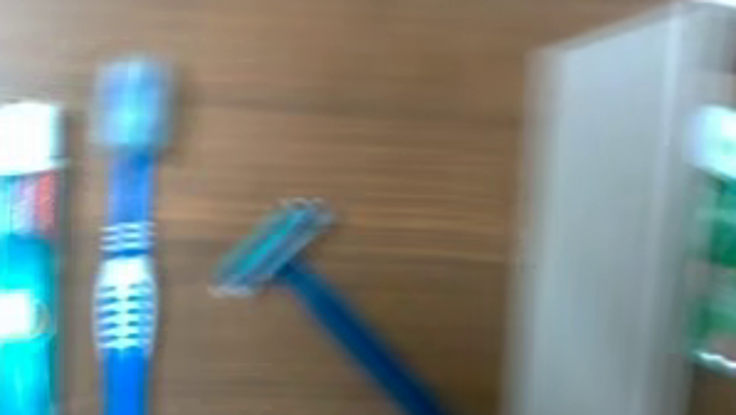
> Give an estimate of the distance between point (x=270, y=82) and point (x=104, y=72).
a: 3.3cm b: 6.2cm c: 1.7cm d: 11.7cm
b: 6.2cm
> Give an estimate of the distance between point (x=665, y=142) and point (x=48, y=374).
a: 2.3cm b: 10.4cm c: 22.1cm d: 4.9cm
c: 22.1cm
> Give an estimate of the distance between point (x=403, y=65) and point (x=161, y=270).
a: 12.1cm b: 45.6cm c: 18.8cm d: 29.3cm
a: 12.1cm
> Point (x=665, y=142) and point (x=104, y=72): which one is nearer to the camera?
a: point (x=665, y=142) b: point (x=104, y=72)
a: point (x=665, y=142)
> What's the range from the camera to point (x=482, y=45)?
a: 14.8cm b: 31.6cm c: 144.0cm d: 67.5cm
b: 31.6cm
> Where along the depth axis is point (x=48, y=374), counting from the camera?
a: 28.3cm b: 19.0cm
a: 28.3cm
